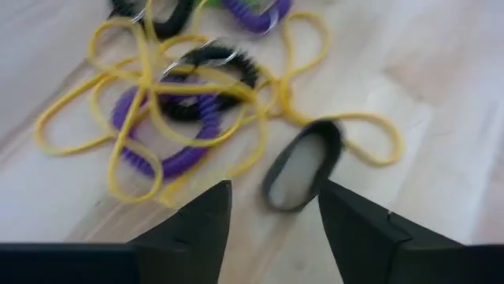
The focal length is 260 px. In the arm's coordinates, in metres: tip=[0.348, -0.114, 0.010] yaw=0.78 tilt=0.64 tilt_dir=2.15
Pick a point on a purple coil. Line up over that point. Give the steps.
Purple coil: at (179, 162)
Spot straight below the gripper: (267, 194)
Error right in the picture ≈ -0.045 m
Error up in the picture ≈ 0.013 m
Picture right, in the arm's axes = (cos(yaw), sin(yaw)) = (cos(0.78), sin(0.78)) = (0.711, 0.703)
Picture up, in the arm's axes = (-sin(yaw), cos(yaw)) = (-0.703, 0.711)
Move = error right * picture right + error up * picture up = -0.045 * (0.711, 0.703) + 0.013 * (-0.703, 0.711) = (-0.041, -0.022) m
Target = tip + move = (0.348, -0.114) + (-0.041, -0.022) = (0.307, -0.136) m
Distance to move = sqrt((-0.041)^2 + (-0.022)^2) = 0.047 m
Lined up to begin with (within 0.02 m)? 0.047 >= 0.02, so no
